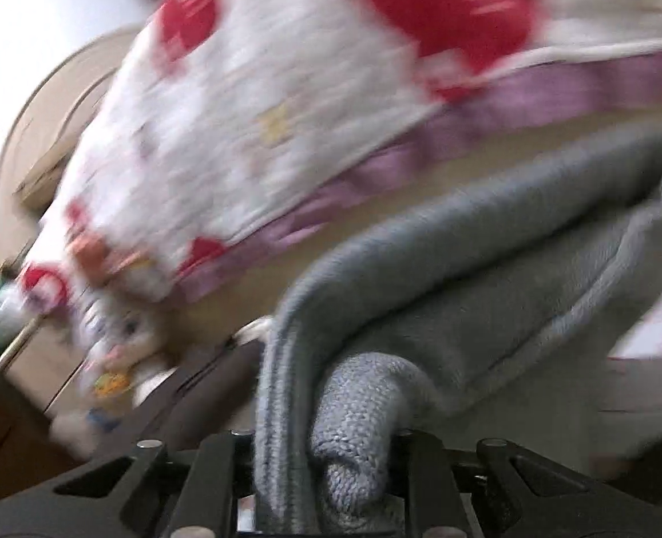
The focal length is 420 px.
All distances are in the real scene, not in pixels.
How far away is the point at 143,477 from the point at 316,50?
15.58 inches

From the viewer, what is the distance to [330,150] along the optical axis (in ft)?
1.41

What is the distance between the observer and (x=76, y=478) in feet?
0.21

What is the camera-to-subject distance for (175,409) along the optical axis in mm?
468

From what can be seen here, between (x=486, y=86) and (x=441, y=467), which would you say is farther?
(x=486, y=86)

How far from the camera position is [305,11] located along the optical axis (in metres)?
0.35

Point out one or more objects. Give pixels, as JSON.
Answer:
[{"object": "grey garment", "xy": [495, 276]}]

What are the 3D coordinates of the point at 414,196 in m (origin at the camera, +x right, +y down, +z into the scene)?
(0.090, -0.080, 0.450)

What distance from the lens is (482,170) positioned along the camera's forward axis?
39.6 centimetres

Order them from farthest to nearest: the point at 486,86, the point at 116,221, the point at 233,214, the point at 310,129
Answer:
the point at 116,221 > the point at 233,214 > the point at 310,129 > the point at 486,86

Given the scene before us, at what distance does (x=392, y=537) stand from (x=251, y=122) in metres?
0.46

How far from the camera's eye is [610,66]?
250 mm

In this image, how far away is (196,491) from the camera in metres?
0.06

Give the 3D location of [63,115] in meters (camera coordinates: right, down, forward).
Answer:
(-0.845, -0.515, 1.103)

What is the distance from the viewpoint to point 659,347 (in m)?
0.28

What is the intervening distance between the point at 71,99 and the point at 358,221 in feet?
3.86

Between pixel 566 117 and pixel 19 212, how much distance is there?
4.468 feet

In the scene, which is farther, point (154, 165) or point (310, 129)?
point (154, 165)
